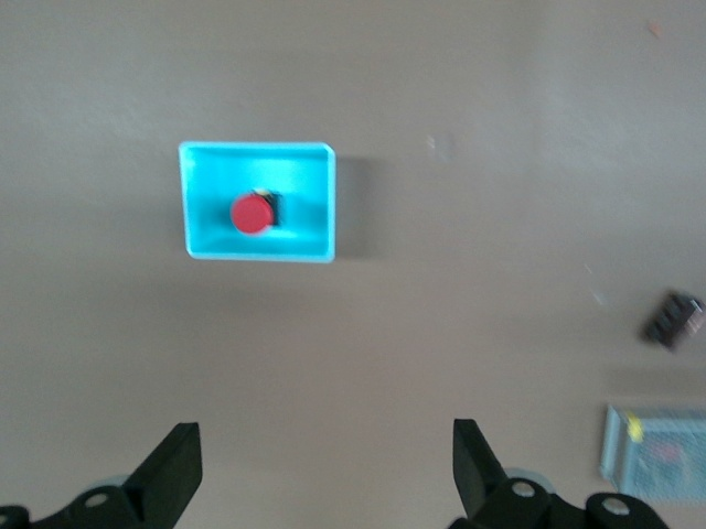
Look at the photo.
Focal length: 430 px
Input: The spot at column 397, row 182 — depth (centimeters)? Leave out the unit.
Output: 46.1
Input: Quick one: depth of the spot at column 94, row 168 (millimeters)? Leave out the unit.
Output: 476
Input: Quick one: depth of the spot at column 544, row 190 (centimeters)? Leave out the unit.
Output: 45.4
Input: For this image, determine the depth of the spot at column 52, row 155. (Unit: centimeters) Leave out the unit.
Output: 47.6
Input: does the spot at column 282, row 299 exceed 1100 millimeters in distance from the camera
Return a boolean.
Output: False
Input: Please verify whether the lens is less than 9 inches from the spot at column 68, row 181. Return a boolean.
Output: False
